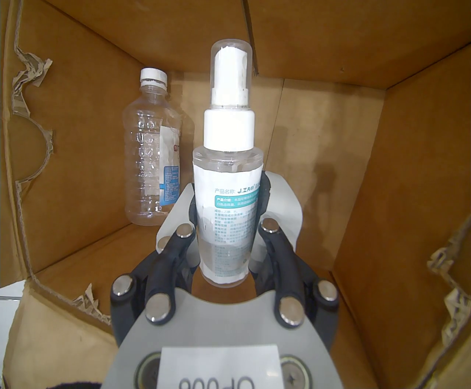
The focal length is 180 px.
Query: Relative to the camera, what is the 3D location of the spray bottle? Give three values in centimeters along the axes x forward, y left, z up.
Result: 8.4, 0.0, 1.1
